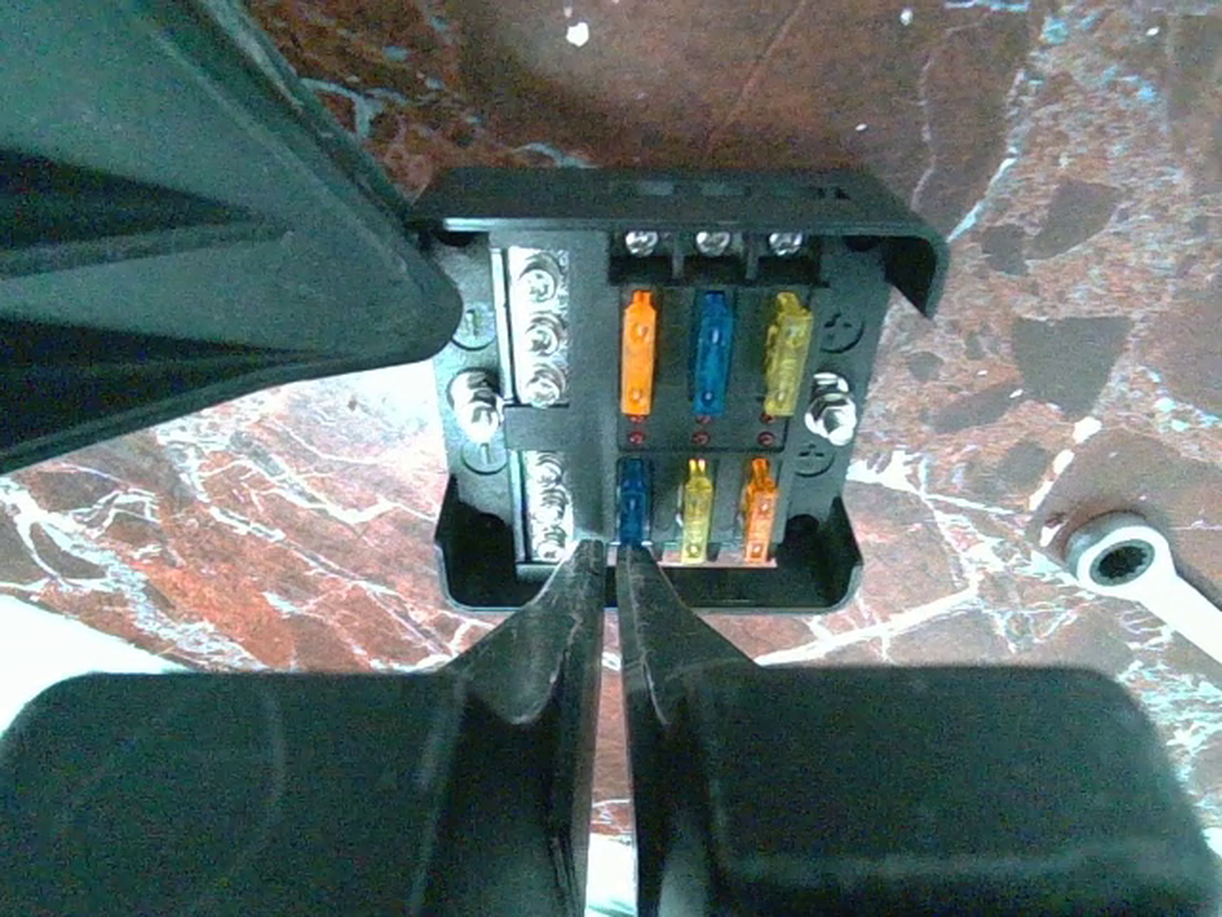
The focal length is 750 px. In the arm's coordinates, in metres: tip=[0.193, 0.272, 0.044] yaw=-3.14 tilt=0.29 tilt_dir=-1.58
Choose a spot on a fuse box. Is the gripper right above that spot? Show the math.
Fuse box: pixel (659, 383)
Where the gripper would land: (588, 530)
Offset right in the picture ~ 0.014 m
Offset up in the picture ~ 0.035 m
Picture right, in the arm's axes = (cos(yaw), sin(yaw)) = (cos(-3.14), sin(-3.14)) = (-1.000, -0.002)
Picture up, in the arm's axes = (-sin(yaw), cos(yaw)) = (0.002, -1.000)
Move = offset right * picture right + offset up * picture up = 0.014 * (-1.000, -0.002) + 0.035 * (0.002, -1.000) = (-0.014, -0.035) m
New position = tip + move = (0.193, 0.272) + (-0.014, -0.035) = (0.179, 0.237) m
Length of the move = sqrt((-0.014)**2 + (-0.035)**2) = 0.038 m
Lined up (within 0.02 m)? 0.038 >= 0.02, so no
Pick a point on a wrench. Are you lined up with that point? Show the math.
Wrench: pixel (1127, 558)
Where the gripper would land: (588, 530)
Offset right in the picture ~ 0.136 m
Offset up in the picture ~ -0.028 m
Picture right, in the arm's axes = (cos(yaw), sin(yaw)) = (cos(-3.14), sin(-3.14)) = (-1.000, -0.002)
Picture up, in the arm's axes = (-sin(yaw), cos(yaw)) = (0.002, -1.000)
Move = offset right * picture right + offset up * picture up = 0.136 * (-1.000, -0.002) + (-0.028) * (0.002, -1.000) = (-0.136, 0.028) m
New position = tip + move = (0.193, 0.272) + (-0.136, 0.028) = (0.057, 0.300) m
Length of the move = sqrt((-0.136)**2 + 0.028**2) = 0.139 m
Lined up (within 0.02 m)? 0.139 >= 0.02, so no
